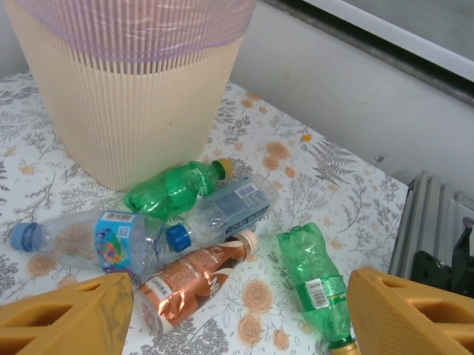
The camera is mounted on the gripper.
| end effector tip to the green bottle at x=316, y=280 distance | 10.8 in |
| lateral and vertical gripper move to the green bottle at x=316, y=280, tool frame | right by 3.6 in and down by 7.1 in |
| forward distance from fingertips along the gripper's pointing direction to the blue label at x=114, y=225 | 7.0 in |
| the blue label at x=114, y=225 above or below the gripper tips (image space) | above |
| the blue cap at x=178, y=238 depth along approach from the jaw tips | 8.5 in |
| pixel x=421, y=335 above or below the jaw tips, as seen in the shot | below |
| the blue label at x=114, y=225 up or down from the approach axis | down |
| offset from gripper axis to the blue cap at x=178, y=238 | left by 2.8 in and down by 5.7 in |
